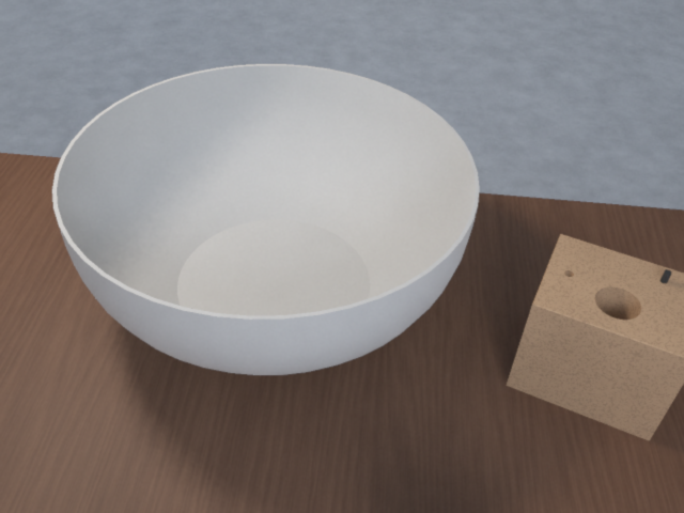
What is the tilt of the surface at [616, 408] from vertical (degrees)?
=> 0
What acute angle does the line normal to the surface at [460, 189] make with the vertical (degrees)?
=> 83
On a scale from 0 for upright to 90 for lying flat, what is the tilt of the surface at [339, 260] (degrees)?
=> 90
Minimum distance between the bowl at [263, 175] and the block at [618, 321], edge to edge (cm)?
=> 4.5
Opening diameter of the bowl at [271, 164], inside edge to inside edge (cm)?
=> 23.9
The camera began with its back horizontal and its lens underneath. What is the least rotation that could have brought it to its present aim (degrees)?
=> 47
